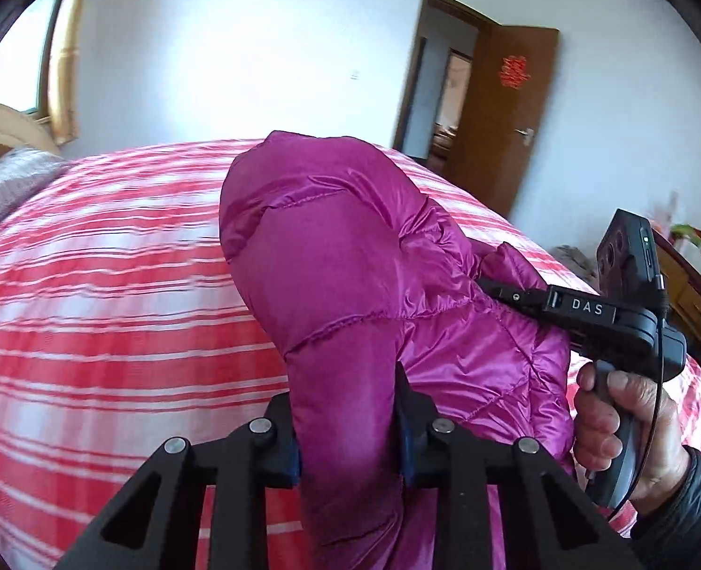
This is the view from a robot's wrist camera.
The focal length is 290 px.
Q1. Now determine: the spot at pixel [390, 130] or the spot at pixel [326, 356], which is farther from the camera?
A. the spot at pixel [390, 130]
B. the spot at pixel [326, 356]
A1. A. the spot at pixel [390, 130]

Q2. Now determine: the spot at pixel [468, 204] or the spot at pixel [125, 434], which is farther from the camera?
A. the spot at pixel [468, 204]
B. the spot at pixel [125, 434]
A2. A. the spot at pixel [468, 204]

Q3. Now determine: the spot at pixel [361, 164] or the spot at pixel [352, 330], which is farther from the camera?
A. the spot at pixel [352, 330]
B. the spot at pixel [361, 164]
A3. B. the spot at pixel [361, 164]

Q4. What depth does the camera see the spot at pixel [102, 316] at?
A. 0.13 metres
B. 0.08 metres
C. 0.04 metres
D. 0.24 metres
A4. D. 0.24 metres

